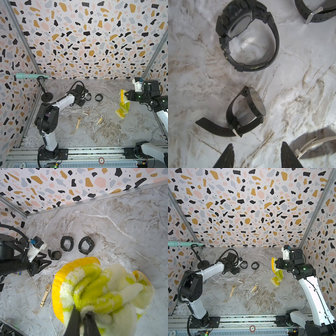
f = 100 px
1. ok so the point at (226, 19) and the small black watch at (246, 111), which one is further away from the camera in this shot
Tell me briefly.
My answer is the small black watch at (246, 111).
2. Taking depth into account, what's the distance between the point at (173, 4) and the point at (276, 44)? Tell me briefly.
Around 18.3 centimeters, point to point.
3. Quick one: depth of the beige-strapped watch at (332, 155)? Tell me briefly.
About 13.6 centimeters.
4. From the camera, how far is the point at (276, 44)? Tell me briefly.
Somewhere near 13.7 centimeters.
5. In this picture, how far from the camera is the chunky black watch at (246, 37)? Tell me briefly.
16.0 centimeters or so.
